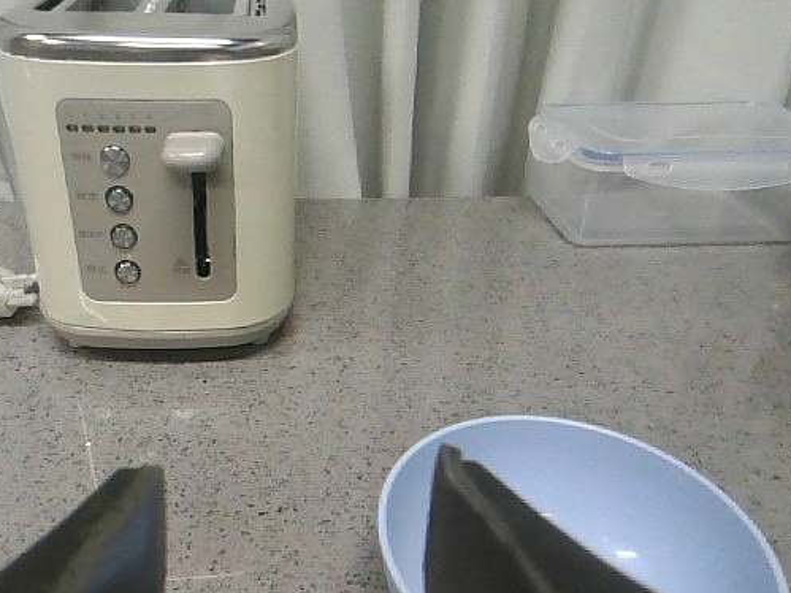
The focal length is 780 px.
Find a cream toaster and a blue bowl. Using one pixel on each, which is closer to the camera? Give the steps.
Cream toaster: pixel (151, 99), depth ≈ 36.7 cm
Blue bowl: pixel (653, 519), depth ≈ 30.8 cm
Compare the depths: 30.8 < 36.7
Answer: blue bowl
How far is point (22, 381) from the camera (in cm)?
43.9
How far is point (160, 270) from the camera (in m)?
0.416
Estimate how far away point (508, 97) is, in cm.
66.7
